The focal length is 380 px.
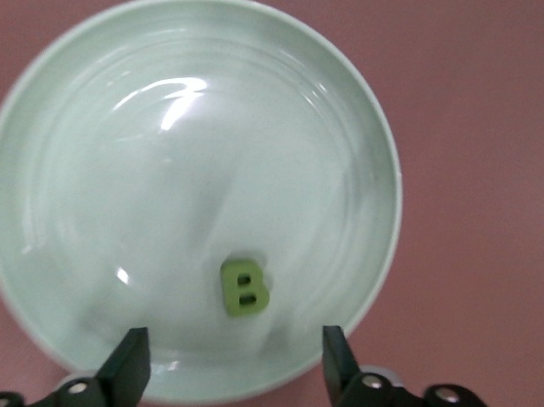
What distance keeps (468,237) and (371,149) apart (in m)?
0.098

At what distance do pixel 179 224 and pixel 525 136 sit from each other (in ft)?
0.715

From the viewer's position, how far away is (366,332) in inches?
9.41

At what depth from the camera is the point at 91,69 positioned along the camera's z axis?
17.0cm

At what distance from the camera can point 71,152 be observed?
18.0 centimetres

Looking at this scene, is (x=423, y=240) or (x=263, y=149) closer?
(x=263, y=149)

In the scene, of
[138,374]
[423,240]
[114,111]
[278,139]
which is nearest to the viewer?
[138,374]

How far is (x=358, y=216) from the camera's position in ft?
0.695

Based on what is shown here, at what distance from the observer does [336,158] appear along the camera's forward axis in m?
0.208

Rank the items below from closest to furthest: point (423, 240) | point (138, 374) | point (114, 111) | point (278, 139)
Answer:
point (138, 374)
point (114, 111)
point (278, 139)
point (423, 240)

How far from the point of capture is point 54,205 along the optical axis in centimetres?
18.2

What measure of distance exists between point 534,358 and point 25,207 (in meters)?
0.336

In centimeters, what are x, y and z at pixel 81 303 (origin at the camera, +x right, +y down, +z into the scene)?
(-9.7, 5.1, 18.9)

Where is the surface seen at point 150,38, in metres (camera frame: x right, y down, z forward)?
(-0.056, -0.077, 0.173)

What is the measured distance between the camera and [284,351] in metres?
0.209

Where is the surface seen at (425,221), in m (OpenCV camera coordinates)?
(0.094, 0.011, 0.234)

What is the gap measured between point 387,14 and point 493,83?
0.079m

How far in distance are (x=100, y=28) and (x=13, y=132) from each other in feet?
0.193

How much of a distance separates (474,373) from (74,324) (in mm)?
256

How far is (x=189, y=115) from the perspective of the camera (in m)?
0.192

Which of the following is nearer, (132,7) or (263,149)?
(132,7)

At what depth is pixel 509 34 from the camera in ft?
0.735

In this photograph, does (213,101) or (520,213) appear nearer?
(213,101)
